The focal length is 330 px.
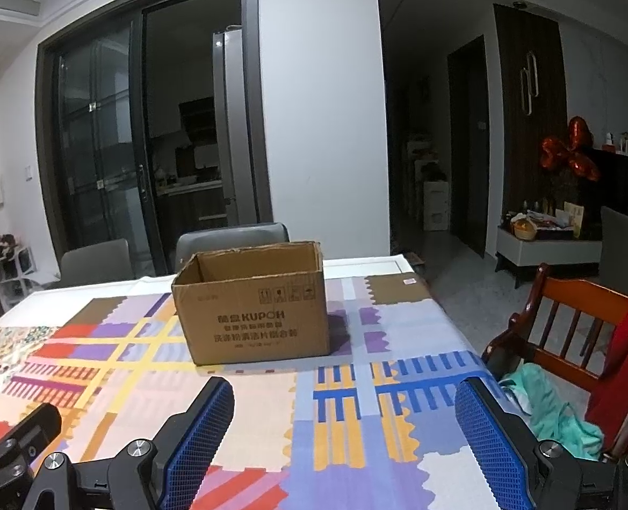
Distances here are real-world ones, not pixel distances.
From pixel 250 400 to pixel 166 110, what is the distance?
3916 millimetres

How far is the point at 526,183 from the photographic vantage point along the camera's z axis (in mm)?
2228

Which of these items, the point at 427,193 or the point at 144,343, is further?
the point at 427,193

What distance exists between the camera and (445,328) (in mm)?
546

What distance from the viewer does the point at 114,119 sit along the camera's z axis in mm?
1602

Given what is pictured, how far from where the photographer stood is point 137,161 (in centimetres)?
165.5

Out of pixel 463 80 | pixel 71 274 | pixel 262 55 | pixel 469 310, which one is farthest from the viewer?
pixel 463 80

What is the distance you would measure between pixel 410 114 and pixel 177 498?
4.490 meters

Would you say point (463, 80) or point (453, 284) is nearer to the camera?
point (453, 284)

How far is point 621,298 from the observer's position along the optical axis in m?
0.426

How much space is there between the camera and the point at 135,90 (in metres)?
1.529

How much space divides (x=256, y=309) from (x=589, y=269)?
2926 mm

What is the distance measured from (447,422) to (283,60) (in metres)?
1.605

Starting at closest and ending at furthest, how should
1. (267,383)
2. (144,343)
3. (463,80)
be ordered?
(267,383), (144,343), (463,80)

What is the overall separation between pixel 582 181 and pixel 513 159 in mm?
643

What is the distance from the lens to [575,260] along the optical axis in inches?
79.90

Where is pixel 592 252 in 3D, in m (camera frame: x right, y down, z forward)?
(2.243, -0.091, 1.993)

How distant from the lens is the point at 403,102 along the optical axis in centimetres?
390.7

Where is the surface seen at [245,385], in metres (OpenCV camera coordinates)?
(-0.105, 0.192, 0.460)

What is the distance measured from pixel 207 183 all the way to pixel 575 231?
11.825 ft

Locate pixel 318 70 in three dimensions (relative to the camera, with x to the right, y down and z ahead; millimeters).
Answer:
(4, -896, 1426)

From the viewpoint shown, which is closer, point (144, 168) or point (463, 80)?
point (144, 168)

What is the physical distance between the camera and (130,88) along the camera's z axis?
1.520 meters
